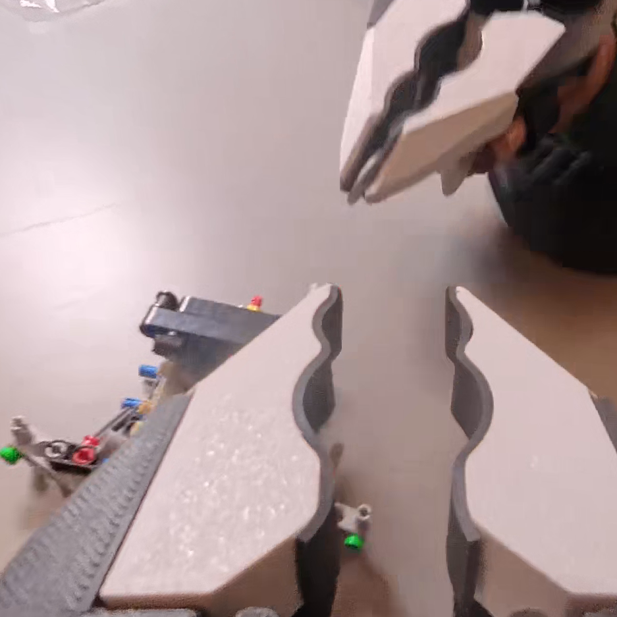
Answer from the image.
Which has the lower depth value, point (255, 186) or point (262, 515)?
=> The nearer to the camera, of point (255, 186) and point (262, 515), is point (262, 515).
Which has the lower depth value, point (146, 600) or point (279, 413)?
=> The nearer to the camera, of point (146, 600) and point (279, 413), is point (146, 600).
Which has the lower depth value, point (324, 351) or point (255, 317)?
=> The nearer to the camera, of point (324, 351) and point (255, 317), is point (324, 351).
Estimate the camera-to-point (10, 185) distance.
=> Point (10, 185) appears at a camera distance of 29.6cm.
